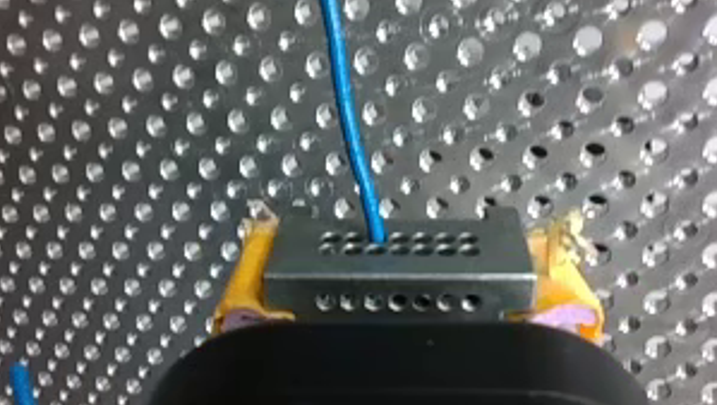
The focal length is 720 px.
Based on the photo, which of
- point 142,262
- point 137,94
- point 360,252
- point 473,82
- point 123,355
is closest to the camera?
point 360,252

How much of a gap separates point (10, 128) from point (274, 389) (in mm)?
311

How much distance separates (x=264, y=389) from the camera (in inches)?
3.06

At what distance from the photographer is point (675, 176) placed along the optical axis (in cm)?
24.5

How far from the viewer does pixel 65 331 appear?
15.25 inches

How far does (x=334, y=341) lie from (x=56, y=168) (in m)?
0.296

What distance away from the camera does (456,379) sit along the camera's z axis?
77mm

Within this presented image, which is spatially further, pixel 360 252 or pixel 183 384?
pixel 360 252

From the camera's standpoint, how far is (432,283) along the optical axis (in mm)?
114

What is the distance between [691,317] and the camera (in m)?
0.264

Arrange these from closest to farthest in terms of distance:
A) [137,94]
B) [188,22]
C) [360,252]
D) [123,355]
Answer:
[360,252], [188,22], [137,94], [123,355]

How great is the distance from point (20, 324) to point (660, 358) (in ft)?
1.062

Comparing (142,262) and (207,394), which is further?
(142,262)

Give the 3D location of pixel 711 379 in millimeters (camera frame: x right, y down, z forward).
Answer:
(136, 69, 271)

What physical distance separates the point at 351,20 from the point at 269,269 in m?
0.164

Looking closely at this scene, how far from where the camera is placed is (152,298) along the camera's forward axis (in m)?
0.356

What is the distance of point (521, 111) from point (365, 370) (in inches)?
7.53

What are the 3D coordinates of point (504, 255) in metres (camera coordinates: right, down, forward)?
(0.024, 0.009, 0.118)

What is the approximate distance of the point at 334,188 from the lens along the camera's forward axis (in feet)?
0.965

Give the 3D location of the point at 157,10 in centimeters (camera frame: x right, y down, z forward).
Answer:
(-7.9, -7.6, 28.9)

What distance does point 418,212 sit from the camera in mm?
285

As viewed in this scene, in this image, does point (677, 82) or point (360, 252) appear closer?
point (360, 252)

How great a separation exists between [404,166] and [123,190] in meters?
0.139
